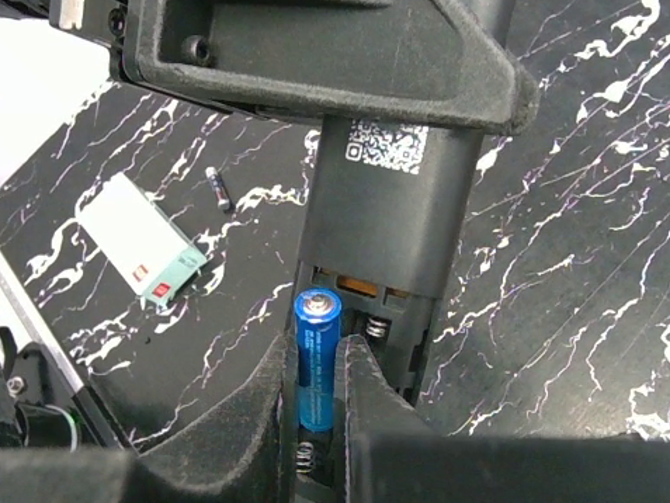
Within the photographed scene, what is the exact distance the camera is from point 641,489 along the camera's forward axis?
0.031 metres

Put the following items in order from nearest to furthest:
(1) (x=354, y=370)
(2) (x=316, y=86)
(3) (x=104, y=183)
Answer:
(1) (x=354, y=370), (2) (x=316, y=86), (3) (x=104, y=183)

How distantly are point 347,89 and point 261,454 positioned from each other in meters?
0.087

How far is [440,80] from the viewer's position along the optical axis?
0.130m

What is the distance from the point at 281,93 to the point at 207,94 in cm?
2.1

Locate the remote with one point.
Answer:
[389,215]

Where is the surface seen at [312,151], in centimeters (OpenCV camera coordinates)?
(-1.8, -8.5, 52.3)

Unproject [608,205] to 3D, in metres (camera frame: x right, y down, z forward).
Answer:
(0.191, -0.032, 0.419)

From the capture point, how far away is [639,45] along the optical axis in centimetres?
45.8

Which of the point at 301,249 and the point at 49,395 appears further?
the point at 49,395

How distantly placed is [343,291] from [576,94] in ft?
1.259

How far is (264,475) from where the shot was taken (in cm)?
7.0

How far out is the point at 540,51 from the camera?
485 mm

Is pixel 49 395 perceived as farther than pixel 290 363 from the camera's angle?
Yes

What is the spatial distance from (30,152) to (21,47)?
0.351 feet

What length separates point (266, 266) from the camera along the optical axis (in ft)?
1.621

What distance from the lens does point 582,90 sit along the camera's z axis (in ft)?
1.507

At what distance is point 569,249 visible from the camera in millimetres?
416
